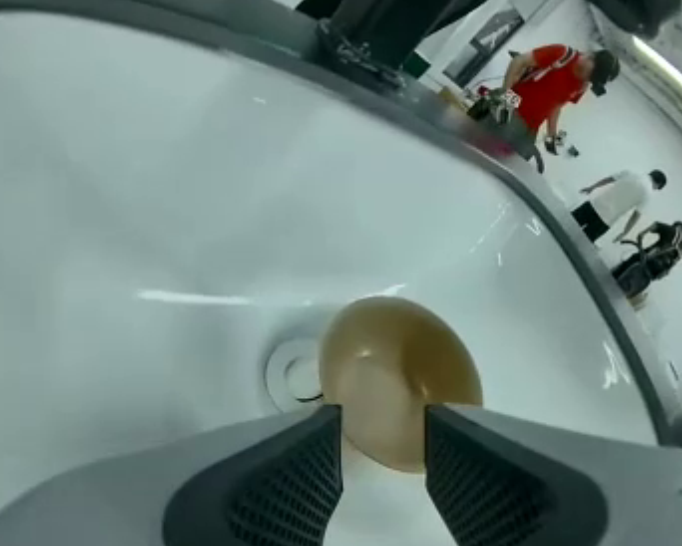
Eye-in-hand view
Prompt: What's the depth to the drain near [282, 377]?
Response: 7.5 inches

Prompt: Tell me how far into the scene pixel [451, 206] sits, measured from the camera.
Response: 9.1 inches

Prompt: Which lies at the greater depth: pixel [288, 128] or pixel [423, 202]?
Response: Pixel [423, 202]

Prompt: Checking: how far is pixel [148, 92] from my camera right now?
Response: 4.0 inches

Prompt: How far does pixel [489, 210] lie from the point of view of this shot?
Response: 9.8 inches

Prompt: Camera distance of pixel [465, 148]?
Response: 8.1 inches

